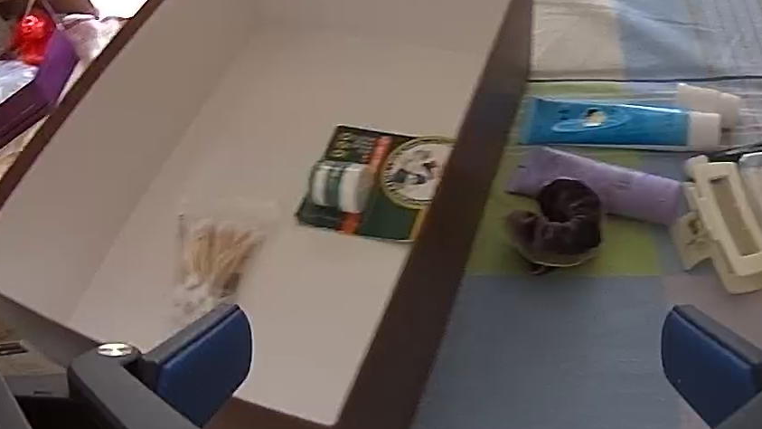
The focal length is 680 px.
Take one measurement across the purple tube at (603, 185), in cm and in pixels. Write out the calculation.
Real size ≈ 11.6 cm
Edges: (516, 167), (684, 203)
Apparent size = √((684 - 516)² + (203 - 167)²) = 172 px
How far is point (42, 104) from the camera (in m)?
0.93
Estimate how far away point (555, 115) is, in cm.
48.4
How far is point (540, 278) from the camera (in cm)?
40.2
